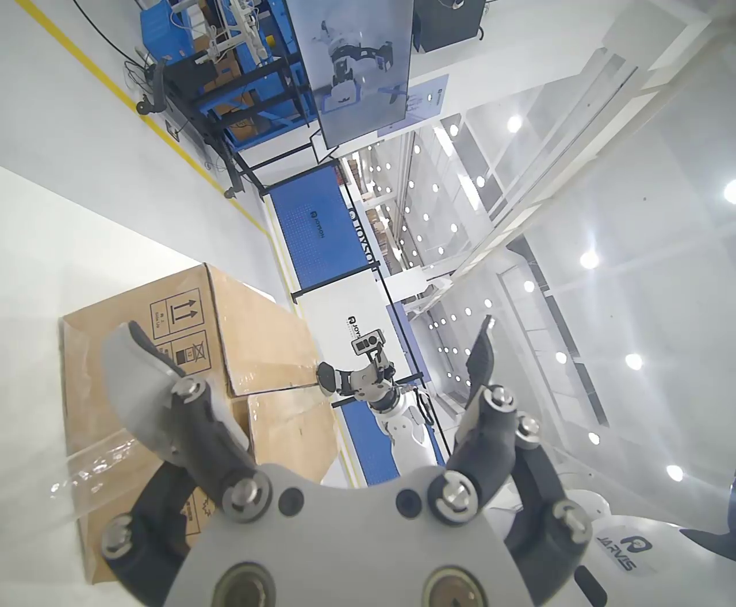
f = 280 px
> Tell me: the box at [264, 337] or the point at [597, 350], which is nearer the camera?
box at [264, 337]
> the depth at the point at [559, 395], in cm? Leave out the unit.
588.4
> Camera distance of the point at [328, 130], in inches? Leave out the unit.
96.9
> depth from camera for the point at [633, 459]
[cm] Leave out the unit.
452.1
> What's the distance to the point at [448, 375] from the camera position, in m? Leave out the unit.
7.558
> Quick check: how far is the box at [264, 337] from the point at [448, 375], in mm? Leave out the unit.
7960
